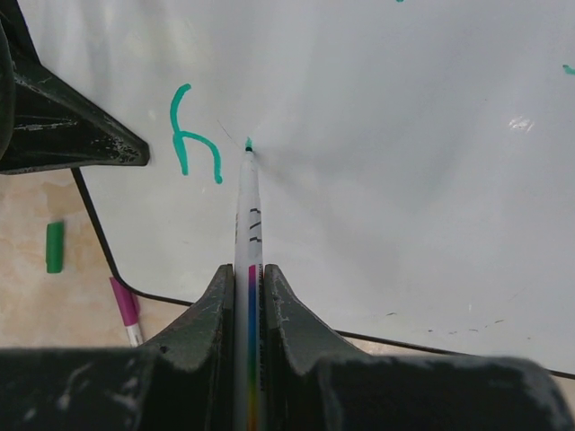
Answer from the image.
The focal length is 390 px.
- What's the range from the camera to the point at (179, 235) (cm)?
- Approximately 23.7 cm
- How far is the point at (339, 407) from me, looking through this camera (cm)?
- Approximately 3.1 cm
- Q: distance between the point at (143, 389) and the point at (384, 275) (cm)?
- Approximately 21.6 cm
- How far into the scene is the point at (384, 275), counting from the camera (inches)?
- Approximately 9.2 in
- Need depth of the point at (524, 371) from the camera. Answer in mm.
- Approximately 37 mm
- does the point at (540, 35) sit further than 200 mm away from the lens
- No
